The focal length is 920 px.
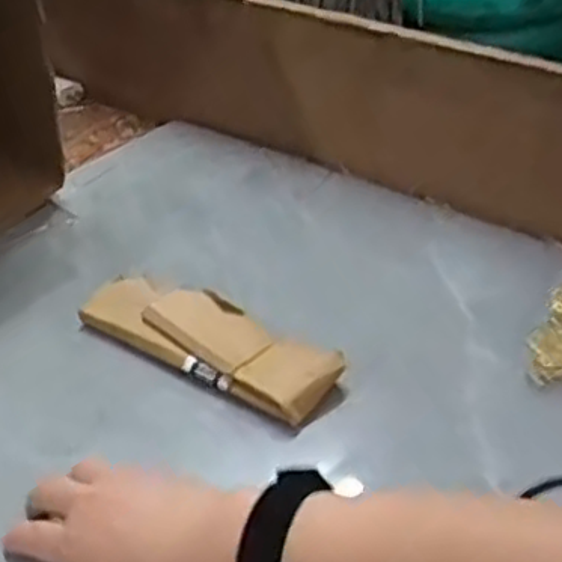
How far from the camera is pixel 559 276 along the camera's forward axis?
2.448 feet

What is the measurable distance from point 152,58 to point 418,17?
1019 mm

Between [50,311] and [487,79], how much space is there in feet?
1.382

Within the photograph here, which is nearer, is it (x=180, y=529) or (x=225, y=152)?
(x=180, y=529)

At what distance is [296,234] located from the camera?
85.7 centimetres

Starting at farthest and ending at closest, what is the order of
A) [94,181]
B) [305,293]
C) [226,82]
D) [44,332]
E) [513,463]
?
[226,82], [94,181], [305,293], [44,332], [513,463]

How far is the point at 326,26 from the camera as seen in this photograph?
0.885m

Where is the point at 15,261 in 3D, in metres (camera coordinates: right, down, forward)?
(-0.232, -0.017, 0.790)

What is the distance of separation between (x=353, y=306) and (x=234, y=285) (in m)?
0.103

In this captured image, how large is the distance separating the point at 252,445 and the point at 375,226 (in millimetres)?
330

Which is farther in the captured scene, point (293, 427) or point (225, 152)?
point (225, 152)

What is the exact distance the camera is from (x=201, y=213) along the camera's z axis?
857 millimetres

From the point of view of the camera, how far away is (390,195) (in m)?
0.913

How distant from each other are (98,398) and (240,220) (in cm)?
28.1

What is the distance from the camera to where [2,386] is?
0.638 meters

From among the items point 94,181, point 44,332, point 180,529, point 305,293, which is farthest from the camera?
point 94,181

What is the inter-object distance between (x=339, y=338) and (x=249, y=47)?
1.238 feet

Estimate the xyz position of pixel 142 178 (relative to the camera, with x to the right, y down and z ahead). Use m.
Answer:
(-0.137, -0.101, 0.904)

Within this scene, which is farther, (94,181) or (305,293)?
(94,181)

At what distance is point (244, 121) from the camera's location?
103.2 cm

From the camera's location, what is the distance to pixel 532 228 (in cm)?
89.1

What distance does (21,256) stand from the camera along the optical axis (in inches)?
31.33

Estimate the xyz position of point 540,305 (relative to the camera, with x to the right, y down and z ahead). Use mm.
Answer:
(193, 19, 723)
